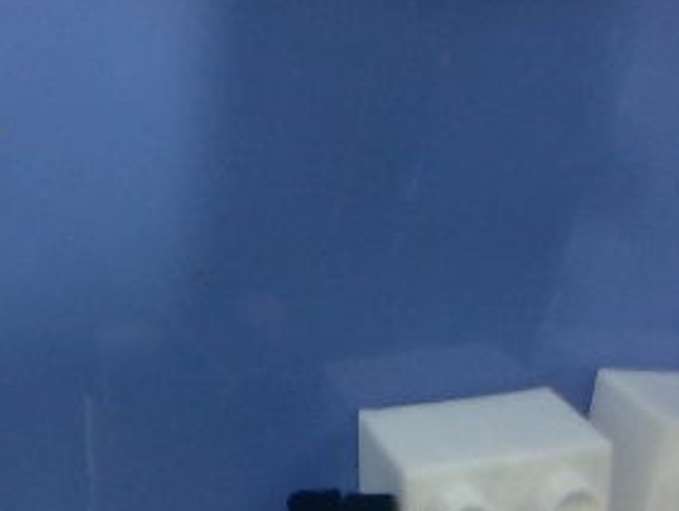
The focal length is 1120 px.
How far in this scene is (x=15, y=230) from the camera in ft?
0.496

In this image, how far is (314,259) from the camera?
0.167 meters

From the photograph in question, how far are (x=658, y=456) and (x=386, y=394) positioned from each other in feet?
0.134

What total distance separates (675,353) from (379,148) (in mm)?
65

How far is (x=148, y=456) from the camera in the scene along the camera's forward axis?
0.550 feet

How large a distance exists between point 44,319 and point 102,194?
0.78 inches

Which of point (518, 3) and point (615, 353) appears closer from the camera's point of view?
point (518, 3)

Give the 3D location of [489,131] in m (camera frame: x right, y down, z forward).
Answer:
(0.023, -0.019, 0.169)

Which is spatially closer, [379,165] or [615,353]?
[379,165]

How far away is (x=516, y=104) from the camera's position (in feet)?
0.555

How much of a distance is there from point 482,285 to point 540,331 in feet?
0.044

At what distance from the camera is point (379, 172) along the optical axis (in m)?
0.165

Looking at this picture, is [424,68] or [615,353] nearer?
[424,68]

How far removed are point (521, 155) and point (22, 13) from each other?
7.7 cm

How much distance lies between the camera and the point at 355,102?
16.1 centimetres

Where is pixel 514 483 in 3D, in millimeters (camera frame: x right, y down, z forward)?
(25, 32, 165)

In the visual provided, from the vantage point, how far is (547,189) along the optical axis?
0.575ft

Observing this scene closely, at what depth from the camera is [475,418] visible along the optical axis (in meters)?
0.176

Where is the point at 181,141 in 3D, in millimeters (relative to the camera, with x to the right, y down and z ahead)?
(-22, -16, 155)

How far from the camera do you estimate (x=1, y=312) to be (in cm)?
15.4

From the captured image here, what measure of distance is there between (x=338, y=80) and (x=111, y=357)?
0.052m
